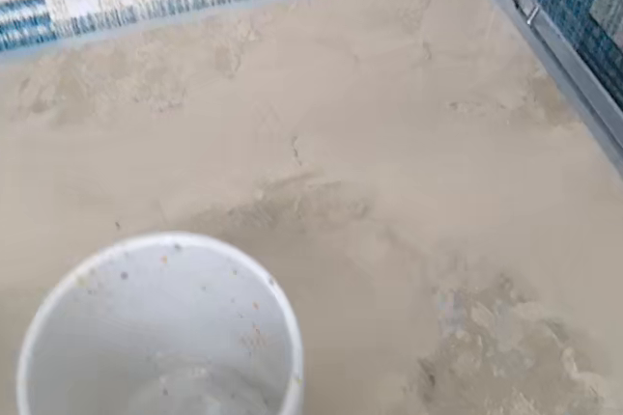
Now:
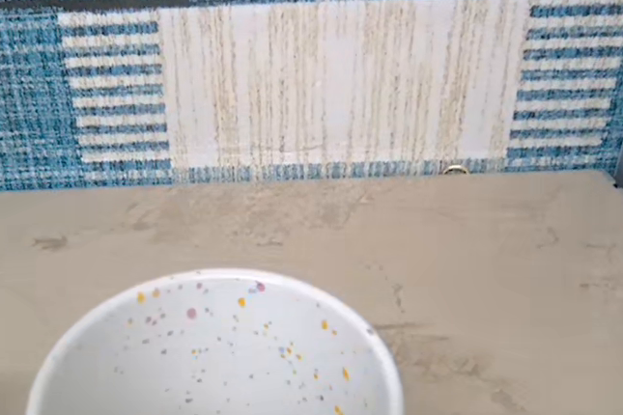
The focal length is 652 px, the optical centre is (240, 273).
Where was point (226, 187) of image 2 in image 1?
[115, 40]
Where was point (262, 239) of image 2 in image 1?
[161, 103]
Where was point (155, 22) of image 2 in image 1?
out of view
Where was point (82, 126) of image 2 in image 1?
out of view
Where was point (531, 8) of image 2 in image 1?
out of view
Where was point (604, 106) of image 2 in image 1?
out of view
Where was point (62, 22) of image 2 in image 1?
out of view
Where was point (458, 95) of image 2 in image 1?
out of view
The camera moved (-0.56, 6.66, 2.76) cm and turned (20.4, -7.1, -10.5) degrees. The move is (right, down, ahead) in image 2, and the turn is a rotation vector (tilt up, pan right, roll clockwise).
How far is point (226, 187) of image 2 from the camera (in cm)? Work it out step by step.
In image 1: (115, 40)
Lens distortion: small, but non-square pixels can throw off triangulation
Depth by eye ≈ 45.4 cm
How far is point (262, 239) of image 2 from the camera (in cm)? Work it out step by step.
In image 1: (161, 103)
Lens distortion: small, but non-square pixels can throw off triangulation
Depth by eye ≈ 40.3 cm
